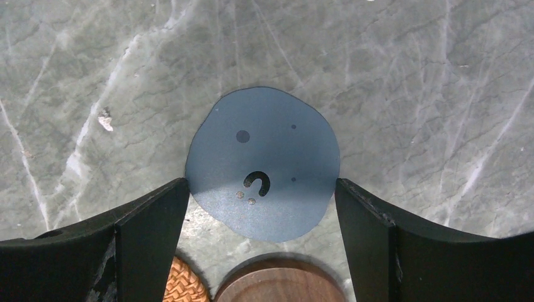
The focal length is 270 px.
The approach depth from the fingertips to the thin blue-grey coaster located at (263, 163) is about 0.7 cm.
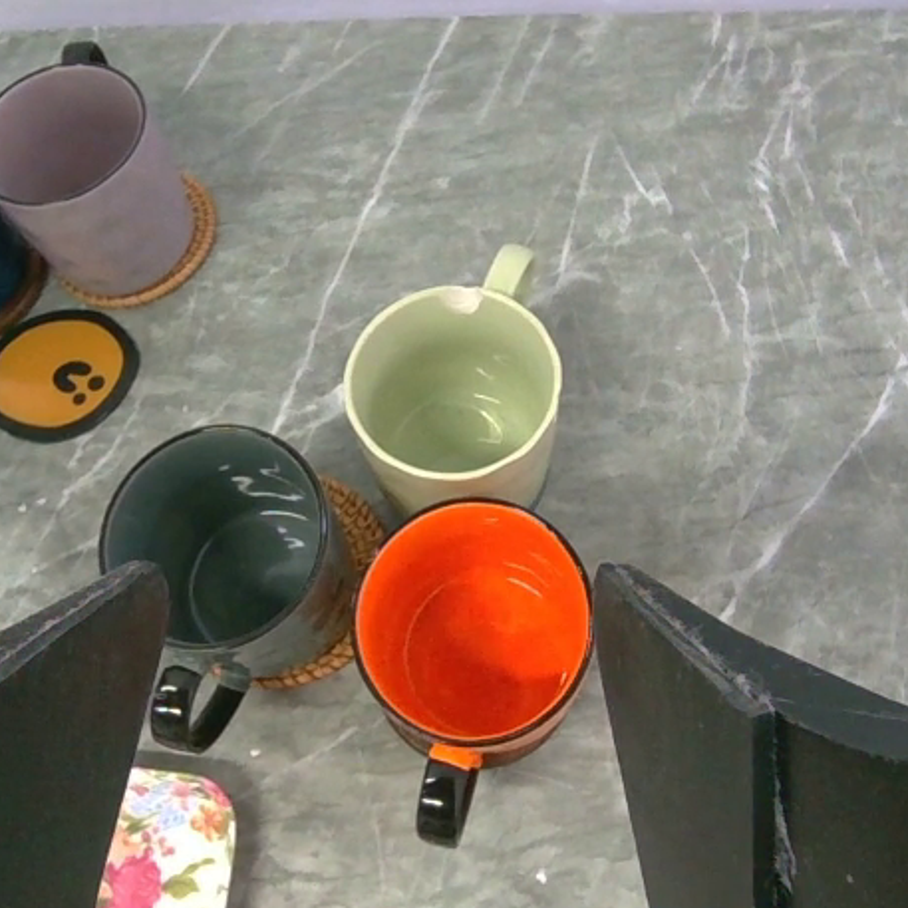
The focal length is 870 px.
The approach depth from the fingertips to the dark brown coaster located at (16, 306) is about 30.3 cm.
